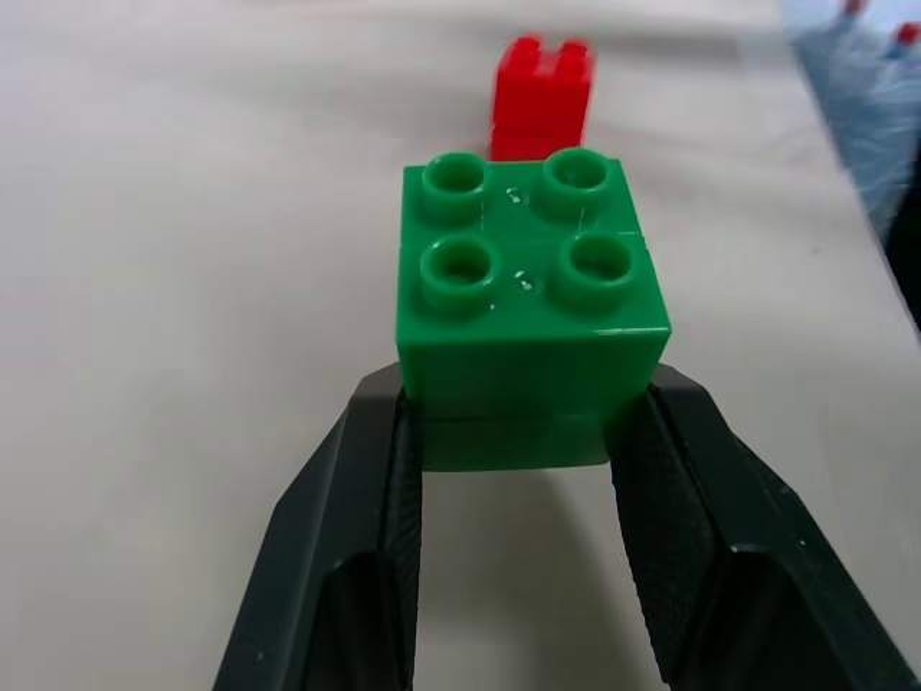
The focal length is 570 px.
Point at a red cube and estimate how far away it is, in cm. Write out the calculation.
Pixel: (540, 95)
Opposite edges: (494, 96), (587, 105)
Apparent size = √((587 - 494)² + (105 - 96)²) = 93 px
Actual size ≈ 3.0 cm
Depth = focal length · actual size / apparent size = 570 · 3.0 / 93 = 18.4 cm
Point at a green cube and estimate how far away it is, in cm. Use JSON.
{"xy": [524, 304], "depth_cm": 7.5}
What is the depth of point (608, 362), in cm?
7.5
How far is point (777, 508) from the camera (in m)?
0.063
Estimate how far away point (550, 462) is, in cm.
9.3
